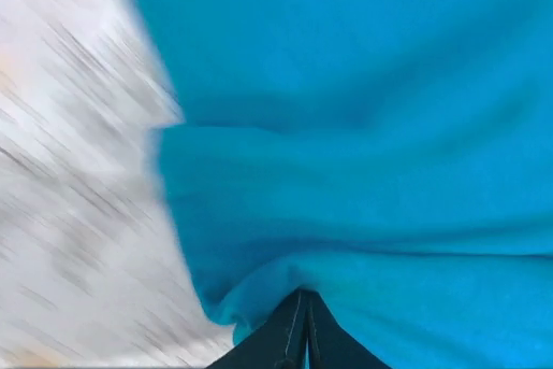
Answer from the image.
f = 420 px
Q1. left shift needed to align gripper with the teal-blue cloth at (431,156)? Answer yes or no.
A1. No

Q2. Would a 3.5 cm advance of the TCP along its approach vector fall short of the teal-blue cloth? Answer yes or no.
A2. No

